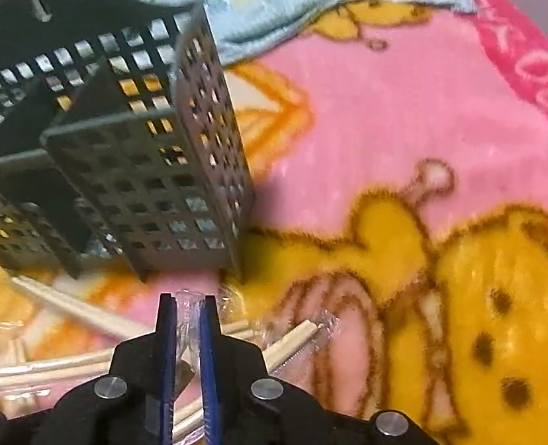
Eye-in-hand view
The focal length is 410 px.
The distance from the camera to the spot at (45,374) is 0.179 m.
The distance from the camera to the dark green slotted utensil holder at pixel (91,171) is 0.159 m.
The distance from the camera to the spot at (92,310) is 0.207 m.
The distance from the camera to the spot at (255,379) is 0.091 m.
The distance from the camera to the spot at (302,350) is 0.184 m.
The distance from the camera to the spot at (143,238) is 0.197 m.
